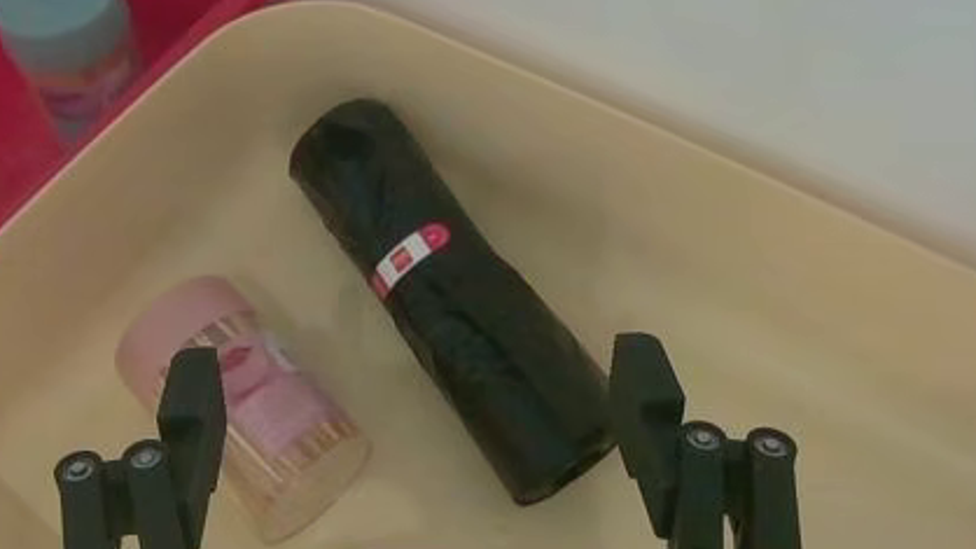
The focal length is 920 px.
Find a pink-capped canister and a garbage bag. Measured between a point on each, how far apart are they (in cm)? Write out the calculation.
Pink-capped canister: at (244, 409), depth ≈ 29.5 cm
Garbage bag: at (454, 293), depth ≈ 31.3 cm
Difference across the image ≈ 7.8 cm
Depth difference = 31.3 - 29.5 = 1.8 cm
Distance = √(difference across the image² + depth difference²) = √(7.8² + 1.8²) = 8.0 cm
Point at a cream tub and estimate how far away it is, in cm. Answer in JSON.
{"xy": [937, 409], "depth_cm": 30.2}
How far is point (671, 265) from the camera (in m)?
0.33
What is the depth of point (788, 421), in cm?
31.0
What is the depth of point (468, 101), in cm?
34.3
